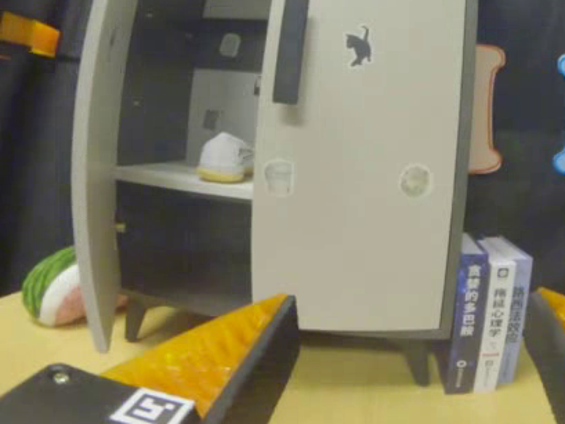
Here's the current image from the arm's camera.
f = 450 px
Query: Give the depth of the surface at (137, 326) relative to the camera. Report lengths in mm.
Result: Roughly 755 millimeters from the viewpoint.
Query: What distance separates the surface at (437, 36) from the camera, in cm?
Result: I'd estimate 49.4 centimeters.
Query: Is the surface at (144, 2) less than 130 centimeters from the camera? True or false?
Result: true
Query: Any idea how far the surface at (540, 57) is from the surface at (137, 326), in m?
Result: approx 1.036 meters
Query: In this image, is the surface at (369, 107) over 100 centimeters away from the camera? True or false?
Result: false
